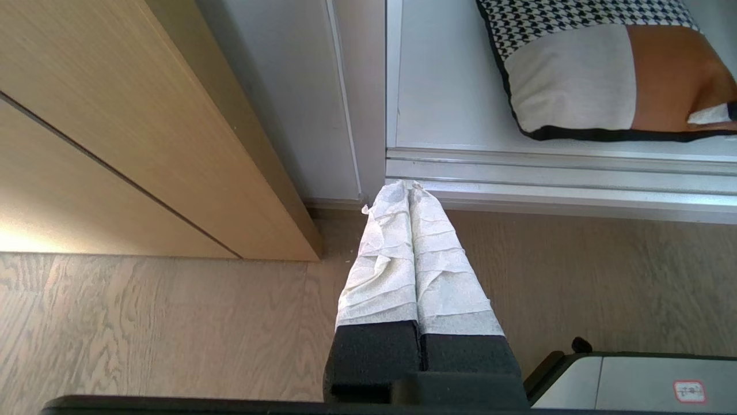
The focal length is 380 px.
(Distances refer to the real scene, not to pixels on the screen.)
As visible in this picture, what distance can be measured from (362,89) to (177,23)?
237 millimetres

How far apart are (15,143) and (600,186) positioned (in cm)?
85.2

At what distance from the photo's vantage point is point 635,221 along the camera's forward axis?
2.483 feet

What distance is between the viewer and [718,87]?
64.6 centimetres

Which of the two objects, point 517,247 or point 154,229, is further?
point 517,247

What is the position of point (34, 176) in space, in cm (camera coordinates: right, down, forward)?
(-37.0, -4.1, 41.0)

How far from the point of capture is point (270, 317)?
70.4 centimetres

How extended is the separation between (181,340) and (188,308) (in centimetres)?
6.0

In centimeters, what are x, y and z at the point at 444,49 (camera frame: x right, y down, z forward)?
(16.6, -36.5, 83.1)

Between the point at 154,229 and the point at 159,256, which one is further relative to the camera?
the point at 159,256

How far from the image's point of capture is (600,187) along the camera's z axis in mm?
711

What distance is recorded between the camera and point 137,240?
0.63m

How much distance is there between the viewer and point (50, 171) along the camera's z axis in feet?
1.31

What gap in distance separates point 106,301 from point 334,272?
444mm

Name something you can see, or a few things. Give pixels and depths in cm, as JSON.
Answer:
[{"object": "cushion", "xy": [575, 74], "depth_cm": 63.7}, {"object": "light wooden panel", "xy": [144, 116], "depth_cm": 29.8}]

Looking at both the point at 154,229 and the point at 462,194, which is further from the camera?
the point at 462,194

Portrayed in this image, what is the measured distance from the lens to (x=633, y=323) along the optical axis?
68.9 centimetres

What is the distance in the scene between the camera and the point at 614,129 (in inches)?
25.87
